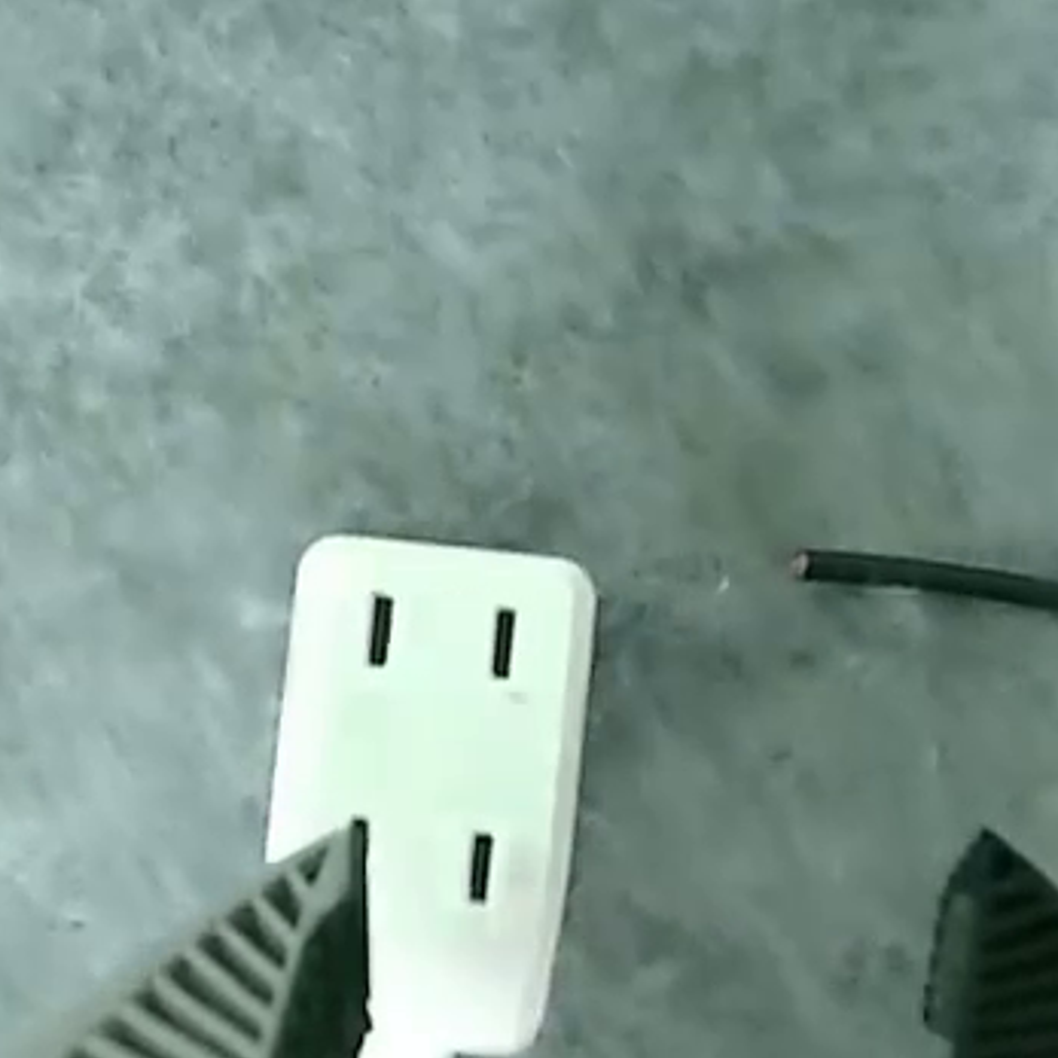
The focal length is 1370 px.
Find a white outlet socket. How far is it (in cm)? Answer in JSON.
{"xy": [434, 739], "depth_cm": 13.5}
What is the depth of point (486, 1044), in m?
0.14
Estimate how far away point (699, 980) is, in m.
0.15
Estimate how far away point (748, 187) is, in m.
0.15
